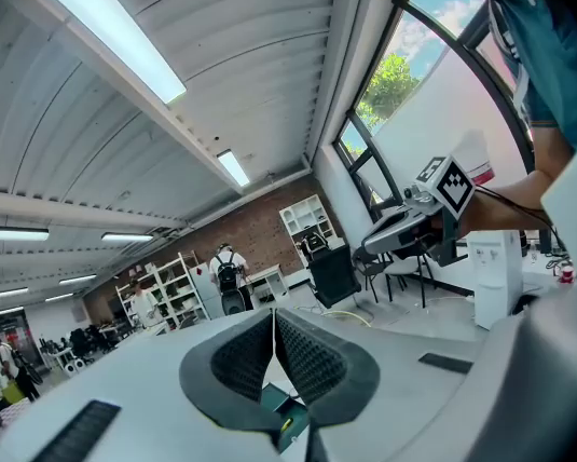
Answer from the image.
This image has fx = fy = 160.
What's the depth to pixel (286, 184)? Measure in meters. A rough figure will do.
approx. 6.8 meters
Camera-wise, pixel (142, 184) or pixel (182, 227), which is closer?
pixel (142, 184)
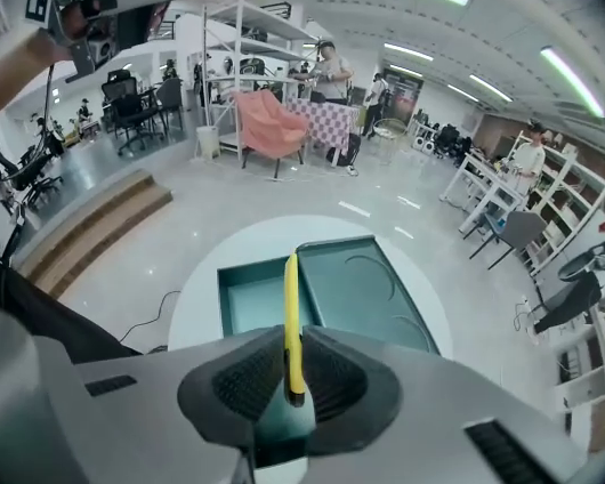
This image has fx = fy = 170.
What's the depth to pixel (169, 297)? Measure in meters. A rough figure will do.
approx. 1.3 meters
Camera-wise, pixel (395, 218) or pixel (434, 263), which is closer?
pixel (434, 263)
